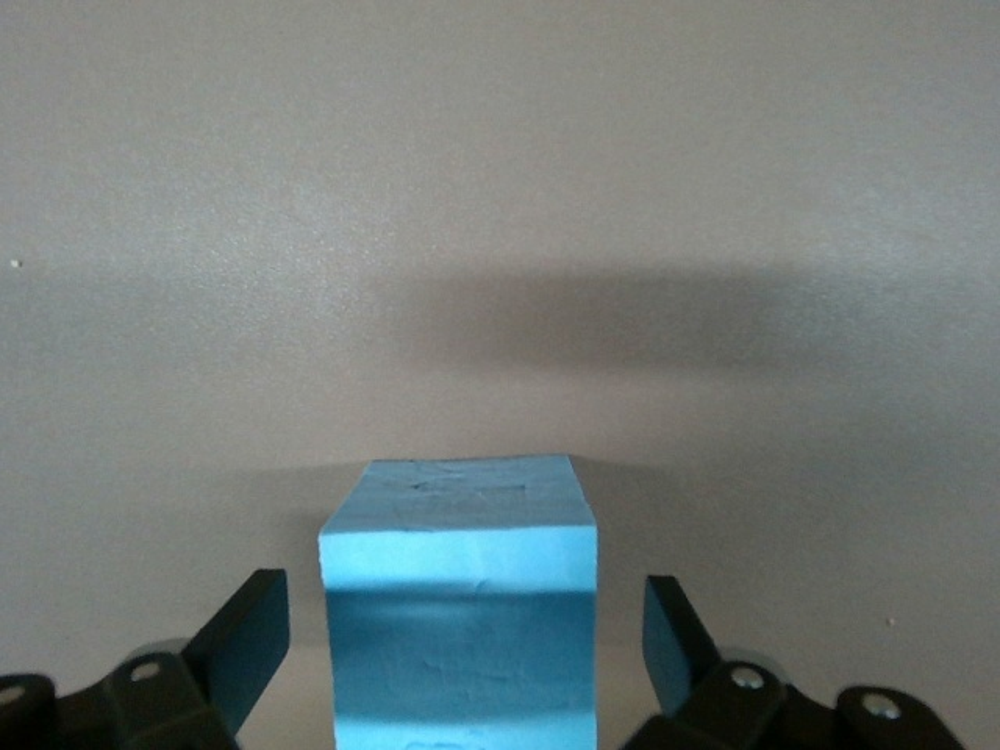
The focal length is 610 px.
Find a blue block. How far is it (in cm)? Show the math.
Location: (460, 563)
Endpoints: (327, 603), (594, 603)
Size in pixels = 594 - 327 = 267 px
Physical size ~ 5.8 cm
Depth = focal length * physical size / size in pixels = 610 * 5.8 / 267 = 13.3 cm
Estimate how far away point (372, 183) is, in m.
0.175
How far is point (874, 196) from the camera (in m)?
0.178
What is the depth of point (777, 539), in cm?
19.3
